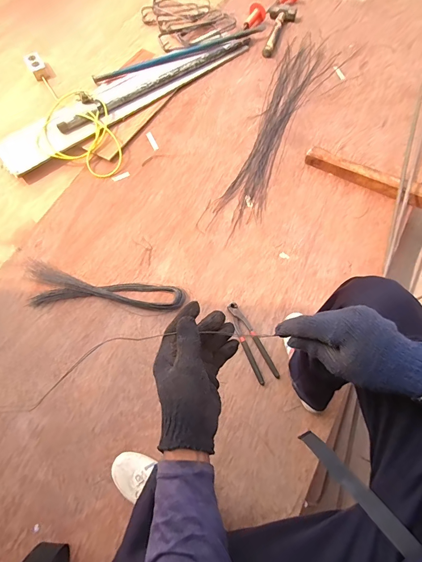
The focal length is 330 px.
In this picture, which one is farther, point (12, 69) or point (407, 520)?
point (12, 69)

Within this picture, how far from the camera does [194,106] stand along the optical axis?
50.48 inches

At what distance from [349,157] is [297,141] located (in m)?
0.19

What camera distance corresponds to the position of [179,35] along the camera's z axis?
1453 millimetres

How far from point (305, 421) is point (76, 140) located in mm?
1153

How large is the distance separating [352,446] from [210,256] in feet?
2.02

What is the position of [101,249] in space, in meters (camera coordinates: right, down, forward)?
(-0.334, -0.095, 1.011)

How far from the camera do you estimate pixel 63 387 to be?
2.765 feet

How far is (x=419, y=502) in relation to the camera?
40.5 centimetres

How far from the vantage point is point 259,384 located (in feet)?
2.77

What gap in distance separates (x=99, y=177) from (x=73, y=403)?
0.73 m

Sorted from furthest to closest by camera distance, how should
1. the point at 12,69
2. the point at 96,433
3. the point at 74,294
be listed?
the point at 12,69
the point at 74,294
the point at 96,433

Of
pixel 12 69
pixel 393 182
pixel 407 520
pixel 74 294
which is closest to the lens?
pixel 407 520

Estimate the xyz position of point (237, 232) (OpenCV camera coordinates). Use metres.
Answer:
(0.082, -0.151, 1.024)

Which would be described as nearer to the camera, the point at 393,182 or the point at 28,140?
the point at 393,182

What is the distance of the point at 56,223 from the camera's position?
3.481 ft

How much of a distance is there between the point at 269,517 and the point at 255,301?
0.51m

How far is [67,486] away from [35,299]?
48.8 centimetres

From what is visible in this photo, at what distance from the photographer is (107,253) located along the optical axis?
39.46 inches

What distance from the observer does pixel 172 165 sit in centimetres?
114.3

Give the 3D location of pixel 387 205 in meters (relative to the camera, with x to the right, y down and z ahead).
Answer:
(0.553, -0.236, 1.036)

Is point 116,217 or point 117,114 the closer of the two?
point 116,217

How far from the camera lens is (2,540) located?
729mm
